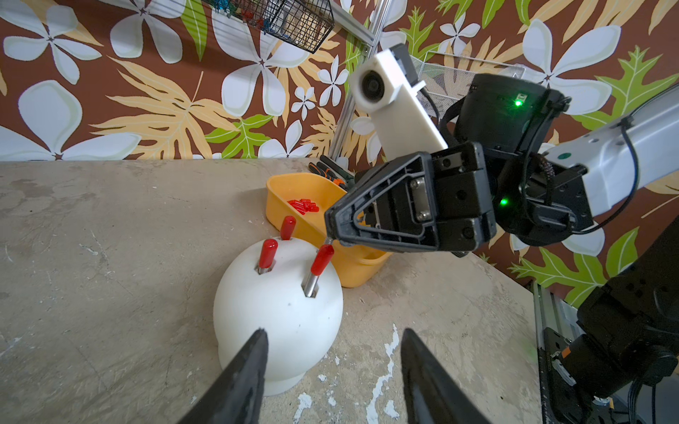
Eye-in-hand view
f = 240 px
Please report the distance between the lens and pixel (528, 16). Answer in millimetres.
around 551 mm
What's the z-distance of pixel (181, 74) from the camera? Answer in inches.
around 18 in
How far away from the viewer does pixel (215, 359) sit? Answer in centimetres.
around 23 cm
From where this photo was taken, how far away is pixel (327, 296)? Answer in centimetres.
around 20 cm
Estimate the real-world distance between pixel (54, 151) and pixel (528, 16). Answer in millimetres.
around 982 mm
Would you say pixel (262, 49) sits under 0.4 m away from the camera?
no
